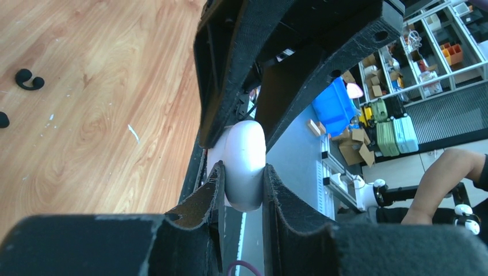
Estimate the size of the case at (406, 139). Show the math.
True size ≈ 54.3 cm
Endpoints: (401, 118), (409, 152)
Size in pixels = √((409 − 401)² + (152 − 118)²) = 35 px
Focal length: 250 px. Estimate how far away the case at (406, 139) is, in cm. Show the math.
Distance from the camera = focal length × true size / size in pixels = 250 × 54.3 / 35 = 387.9 cm
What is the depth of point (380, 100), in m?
4.138
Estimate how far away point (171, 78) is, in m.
0.484
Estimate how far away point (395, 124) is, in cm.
389.0
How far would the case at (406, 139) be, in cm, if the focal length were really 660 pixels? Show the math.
Distance from the camera = focal length × true size / size in pixels = 660 × 54.3 / 35 = 1023.9 cm
